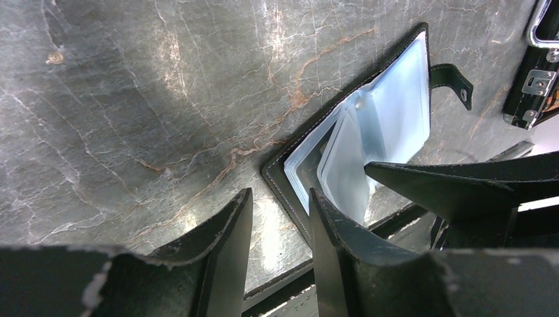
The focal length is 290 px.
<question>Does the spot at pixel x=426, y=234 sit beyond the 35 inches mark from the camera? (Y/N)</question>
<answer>N</answer>
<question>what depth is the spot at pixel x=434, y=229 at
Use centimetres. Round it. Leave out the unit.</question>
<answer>40</answer>
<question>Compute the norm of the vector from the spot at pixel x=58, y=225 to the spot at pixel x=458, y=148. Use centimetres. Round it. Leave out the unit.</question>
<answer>38</answer>
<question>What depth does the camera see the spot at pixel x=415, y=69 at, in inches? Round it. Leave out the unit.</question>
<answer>8</answer>
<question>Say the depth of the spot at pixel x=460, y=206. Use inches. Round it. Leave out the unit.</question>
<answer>8</answer>
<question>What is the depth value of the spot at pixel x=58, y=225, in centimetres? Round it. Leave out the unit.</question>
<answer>11</answer>
